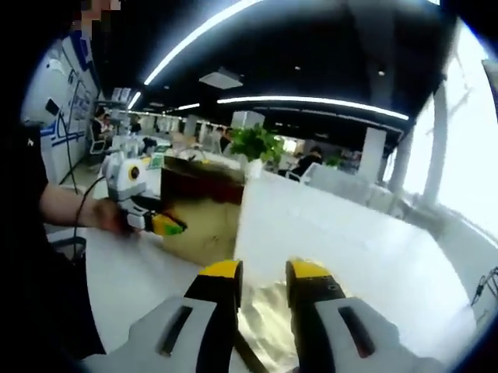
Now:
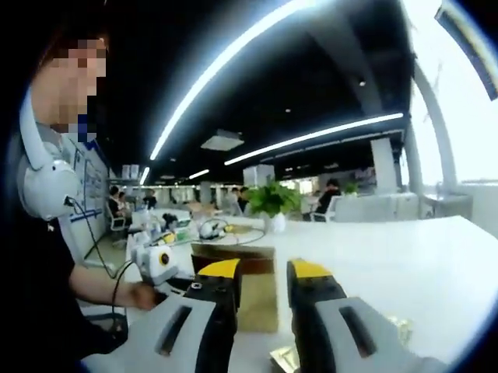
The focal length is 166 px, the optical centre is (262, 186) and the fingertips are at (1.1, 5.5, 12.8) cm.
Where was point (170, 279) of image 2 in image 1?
[136, 196]
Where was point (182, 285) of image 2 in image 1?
[145, 204]
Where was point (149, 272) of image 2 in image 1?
[116, 185]
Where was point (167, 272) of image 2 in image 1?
[134, 188]
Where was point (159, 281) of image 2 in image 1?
[124, 196]
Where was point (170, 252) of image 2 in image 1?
[142, 167]
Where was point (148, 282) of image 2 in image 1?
[113, 197]
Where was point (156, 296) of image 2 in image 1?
[119, 213]
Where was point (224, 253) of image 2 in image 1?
[197, 170]
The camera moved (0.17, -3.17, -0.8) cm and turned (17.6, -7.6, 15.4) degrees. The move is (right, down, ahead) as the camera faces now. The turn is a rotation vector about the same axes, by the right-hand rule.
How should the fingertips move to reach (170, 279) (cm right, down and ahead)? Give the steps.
Match in image 1: (136, 196)
Lens distortion: too large to triangulate
Depth ≈ 24.5 cm
Right of the camera ≈ -17.6 cm
Down from the camera ≈ 17.8 cm
From the fingertips = (right, down, depth) − fingertips = (-17.6, 17.8, 24.5) − (1.1, 5.5, 12.8) = (-18.7, 12.3, 11.7) cm
Would the fingertips close on that exact spot? no
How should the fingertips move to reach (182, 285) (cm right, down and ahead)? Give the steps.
Match in image 1: (145, 204)
Lens distortion: too large to triangulate
Depth ≈ 24.2 cm
Right of the camera ≈ -14.9 cm
Down from the camera ≈ 18.5 cm
From the fingertips = (right, down, depth) − fingertips = (-14.9, 18.5, 24.2) − (1.1, 5.5, 12.8) = (-16.0, 13.0, 11.4) cm
Would the fingertips close on that exact spot? no
